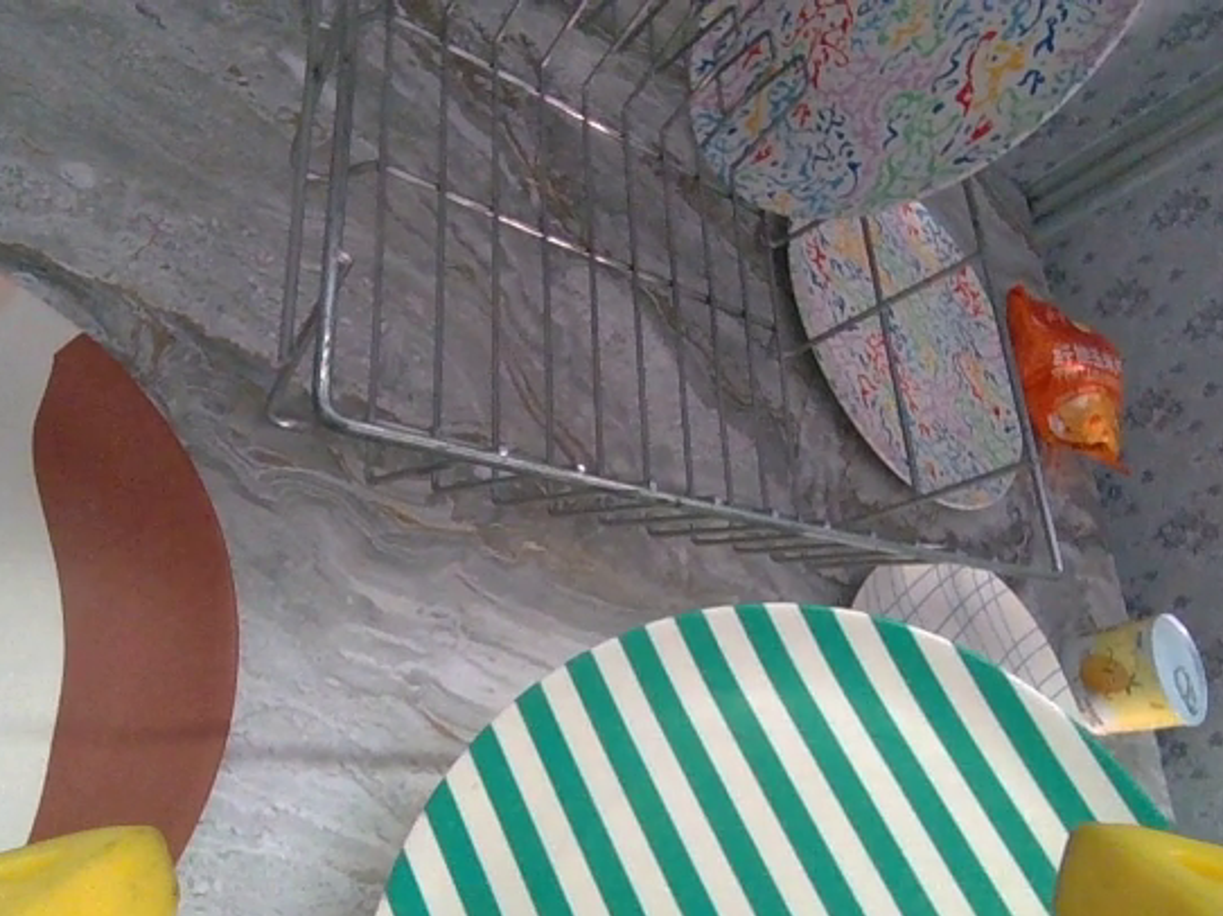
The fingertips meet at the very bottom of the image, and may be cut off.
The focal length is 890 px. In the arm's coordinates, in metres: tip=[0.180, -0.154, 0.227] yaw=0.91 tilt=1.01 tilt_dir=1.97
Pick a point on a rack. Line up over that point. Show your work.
Rack: pixel (542, 314)
Where the gripper would land: (159, 887)
Offset right in the image ≈ 0.121 m
Offset up in the image ≈ 0.250 m
Image right, in the arm's axes = (cos(yaw), sin(yaw)) = (cos(0.91), sin(0.91)) = (0.614, 0.790)
Image up, in the arm's axes = (-sin(yaw), cos(yaw)) = (-0.790, 0.614)
Move = offset right × image right + offset up × image up = 0.121 × (0.614, 0.790) + 0.250 × (-0.790, 0.614) = (-0.123, 0.249) m
Target = tip + move = (0.180, -0.154) + (-0.123, 0.249) = (0.057, 0.095) m
Distance to move = √((-0.123)² + 0.249²) = 0.278 m
Lined up to begin with (within 0.02 m)? 0.278 ≥ 0.02, so no
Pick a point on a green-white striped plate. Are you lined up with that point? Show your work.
Green-white striped plate: pixel (754, 847)
Where the gripper would land: (159, 887)
Offset right in the image ≈ 0.145 m
Offset up in the image ≈ 0.013 m
Image right, in the arm's axes = (cos(yaw), sin(yaw)) = (cos(0.91), sin(0.91)) = (0.614, 0.790)
Image up, in the arm's axes = (-sin(yaw), cos(yaw)) = (-0.790, 0.614)
Move = offset right × image right + offset up × image up = 0.145 × (0.614, 0.790) + 0.013 × (-0.790, 0.614) = (0.079, 0.123) m
Target = tip + move = (0.180, -0.154) + (0.079, 0.123) = (0.259, -0.031) m
Distance to move = √(0.079² + 0.123²) = 0.146 m
Lined up (within 0.02 m)? 0.146 ≥ 0.02, so no
